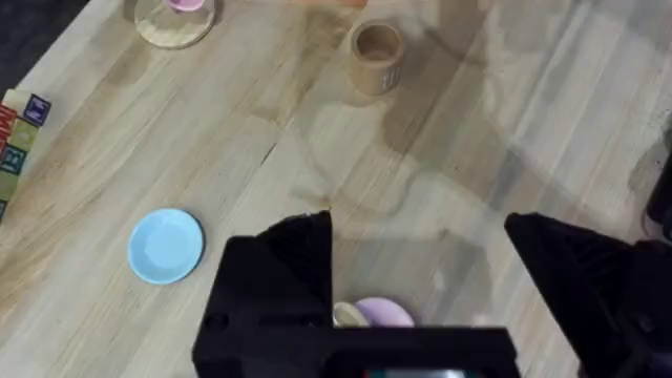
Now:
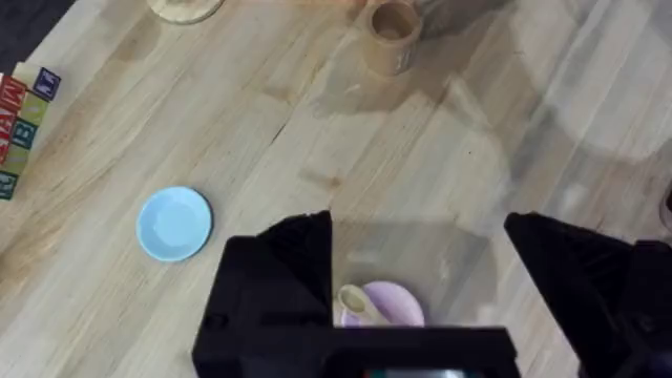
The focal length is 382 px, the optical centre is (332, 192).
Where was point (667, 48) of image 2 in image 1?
[639, 64]
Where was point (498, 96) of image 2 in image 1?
[481, 112]
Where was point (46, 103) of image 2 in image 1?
[36, 129]
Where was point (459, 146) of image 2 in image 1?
[445, 162]
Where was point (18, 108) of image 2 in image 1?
[7, 134]
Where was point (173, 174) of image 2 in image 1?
[164, 196]
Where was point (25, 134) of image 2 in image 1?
[15, 160]
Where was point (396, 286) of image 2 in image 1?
[388, 301]
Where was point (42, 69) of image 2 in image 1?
[32, 96]
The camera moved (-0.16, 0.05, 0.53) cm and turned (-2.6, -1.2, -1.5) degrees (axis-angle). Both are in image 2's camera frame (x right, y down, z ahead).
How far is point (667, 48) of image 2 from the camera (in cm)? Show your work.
Same point in image 1: (639, 64)
Lens distortion: small
Without the rotation = (639, 64) rotated by (2.6, 1.2, 1.5) degrees = (661, 50)
Disparity in x = 661 - 667 = -6 px, too small to triangulate
Depth ≈ 42.2 cm
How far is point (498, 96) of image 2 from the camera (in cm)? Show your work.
Same point in image 1: (481, 112)
Lens distortion: small
Without the rotation = (481, 112) rotated by (2.6, 1.2, 1.5) degrees = (494, 97)
Disparity in x = 494 - 498 = -4 px, too small to triangulate
Depth ≈ 42.0 cm
